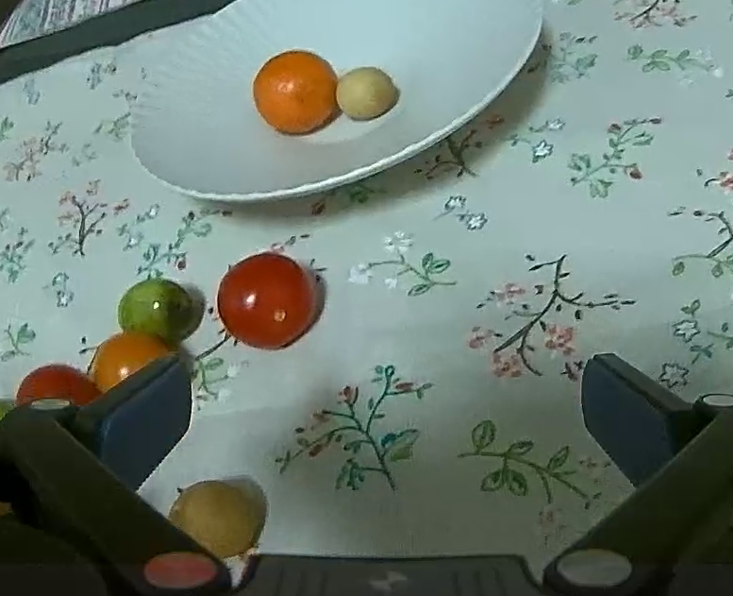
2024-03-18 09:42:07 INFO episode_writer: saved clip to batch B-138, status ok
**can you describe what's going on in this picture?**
a dark two-fingered gripper reaches over a table covered with a pale floral cloth. a few round fruits or vegetables in red, orange, green and tan lie on the cloth, and two more sit on a white plate near the top.

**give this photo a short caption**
gripper over produce on a floral tablecloth

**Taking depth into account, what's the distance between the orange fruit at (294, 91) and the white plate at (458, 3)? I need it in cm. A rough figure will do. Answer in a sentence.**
Taking depth into account, the orange fruit at (294, 91) and the white plate at (458, 3) are 10 cm apart.

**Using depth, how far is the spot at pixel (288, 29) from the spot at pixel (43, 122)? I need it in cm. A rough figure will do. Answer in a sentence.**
The Euclidean distance from the spot at pixel (288, 29) to the spot at pixel (43, 122) measures 20 cm.

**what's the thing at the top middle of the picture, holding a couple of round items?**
a white plate

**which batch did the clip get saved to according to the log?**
the clip was saved to batch B-138.

